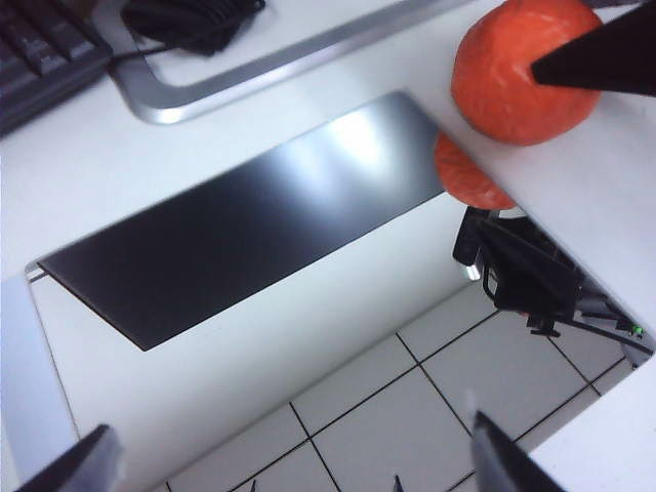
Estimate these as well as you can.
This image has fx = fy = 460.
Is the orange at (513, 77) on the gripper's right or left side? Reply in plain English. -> Horizontally, the orange at (513, 77) is offset from the gripper to the right.
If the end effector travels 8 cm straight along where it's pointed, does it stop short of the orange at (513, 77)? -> yes
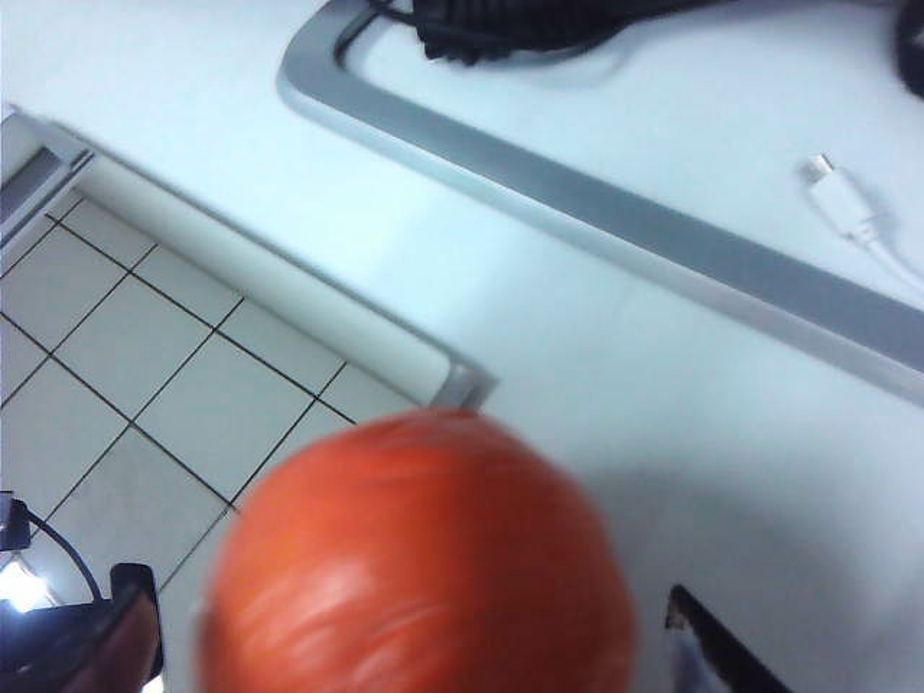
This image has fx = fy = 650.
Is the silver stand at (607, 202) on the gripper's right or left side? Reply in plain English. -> Horizontally, the silver stand at (607, 202) is offset from the gripper to the right.
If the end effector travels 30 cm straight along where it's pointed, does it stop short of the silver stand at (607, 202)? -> no
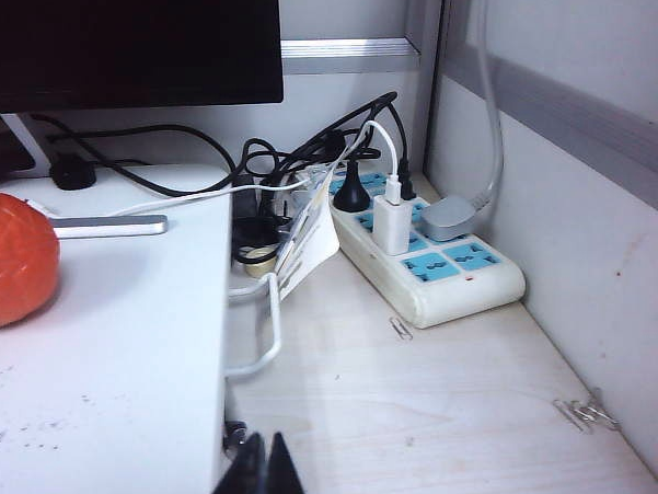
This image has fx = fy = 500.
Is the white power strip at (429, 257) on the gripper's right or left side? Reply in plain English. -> Horizontally, the white power strip at (429, 257) is offset from the gripper to the right.
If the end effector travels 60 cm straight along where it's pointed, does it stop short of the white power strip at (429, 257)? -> no
